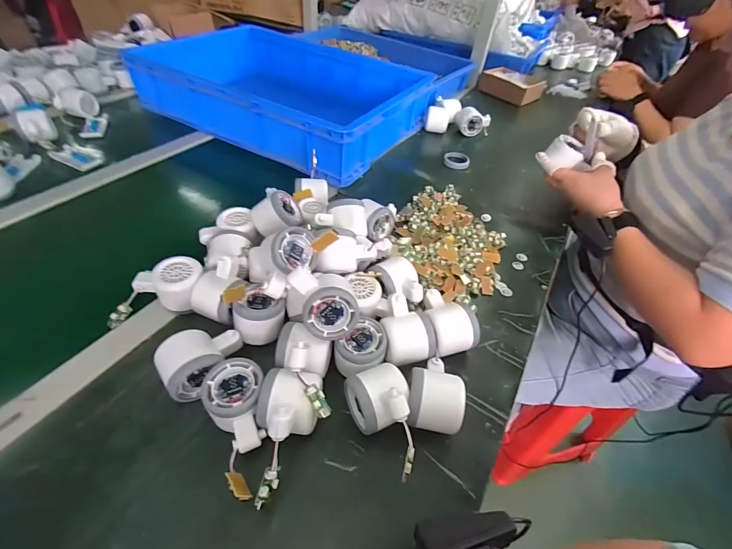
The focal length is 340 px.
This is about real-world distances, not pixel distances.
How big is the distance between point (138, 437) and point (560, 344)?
666 millimetres

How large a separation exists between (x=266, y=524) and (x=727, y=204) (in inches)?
25.32

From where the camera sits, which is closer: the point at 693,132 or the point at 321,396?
the point at 321,396

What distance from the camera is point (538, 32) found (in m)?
1.308

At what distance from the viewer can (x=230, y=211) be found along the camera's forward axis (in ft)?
1.658

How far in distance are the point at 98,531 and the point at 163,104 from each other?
2.672 ft

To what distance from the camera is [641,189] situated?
1.766ft

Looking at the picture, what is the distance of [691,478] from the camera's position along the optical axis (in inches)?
40.09

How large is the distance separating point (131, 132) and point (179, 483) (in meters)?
0.960

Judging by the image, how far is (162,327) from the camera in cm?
42.8

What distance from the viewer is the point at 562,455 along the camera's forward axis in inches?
35.32

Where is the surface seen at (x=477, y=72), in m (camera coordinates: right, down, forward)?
(0.351, -0.636, 1.081)

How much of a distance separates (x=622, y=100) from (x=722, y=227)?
854 millimetres

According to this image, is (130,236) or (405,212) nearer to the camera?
(405,212)

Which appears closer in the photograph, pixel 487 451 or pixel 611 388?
pixel 487 451

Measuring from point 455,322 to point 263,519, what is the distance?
27.3 centimetres

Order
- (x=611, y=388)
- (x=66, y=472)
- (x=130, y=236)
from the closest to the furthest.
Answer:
(x=66, y=472), (x=611, y=388), (x=130, y=236)

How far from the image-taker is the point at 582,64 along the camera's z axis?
1.333 metres

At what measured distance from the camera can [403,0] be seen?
1.169 m

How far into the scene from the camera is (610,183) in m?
0.547

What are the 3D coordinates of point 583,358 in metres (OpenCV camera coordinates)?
(0.393, 0.152, 0.620)

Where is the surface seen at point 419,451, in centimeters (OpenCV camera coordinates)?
(5.5, 18.3, 35.4)

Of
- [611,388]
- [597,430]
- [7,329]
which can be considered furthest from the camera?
[597,430]
